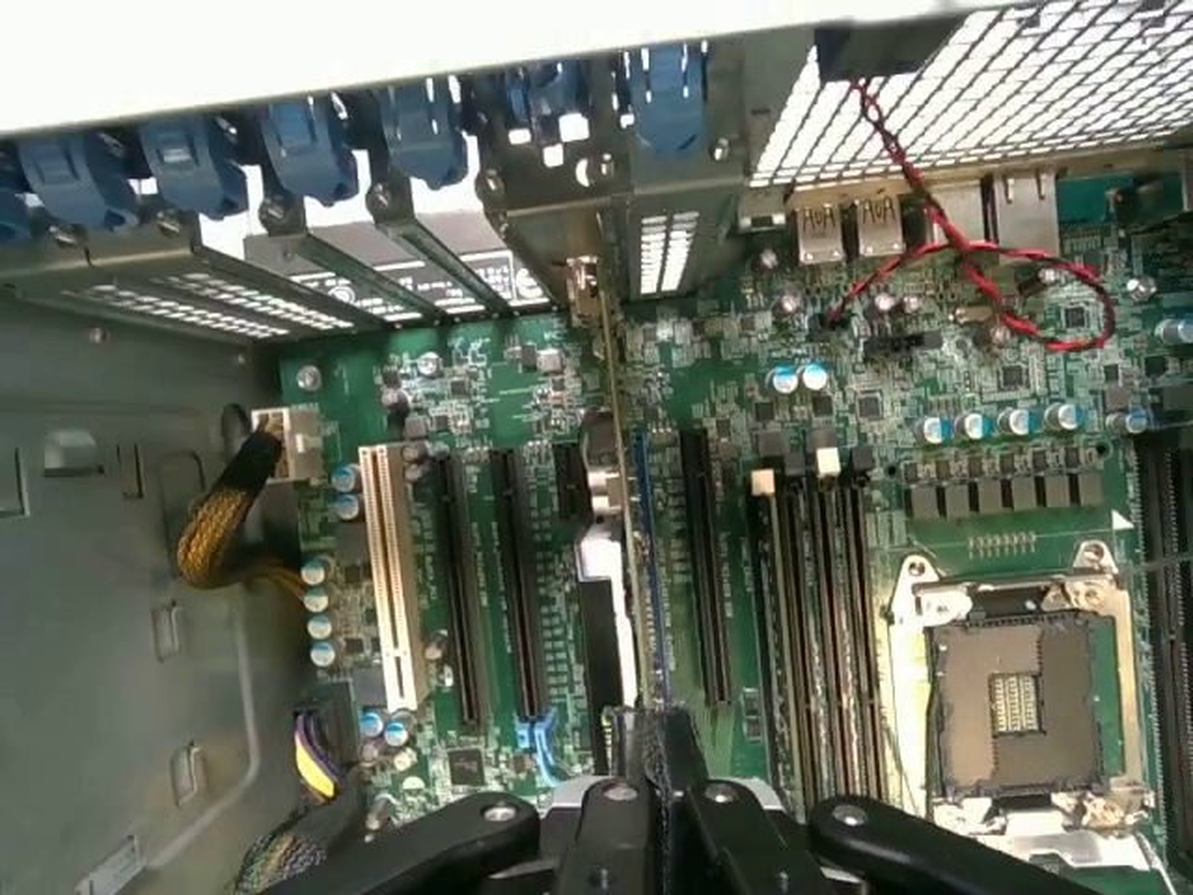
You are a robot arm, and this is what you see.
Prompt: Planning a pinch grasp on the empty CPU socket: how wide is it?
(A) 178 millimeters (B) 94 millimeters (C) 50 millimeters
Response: (C)

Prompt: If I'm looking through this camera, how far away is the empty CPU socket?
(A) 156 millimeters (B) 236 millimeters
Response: (B)

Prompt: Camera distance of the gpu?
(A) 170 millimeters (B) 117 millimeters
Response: (A)

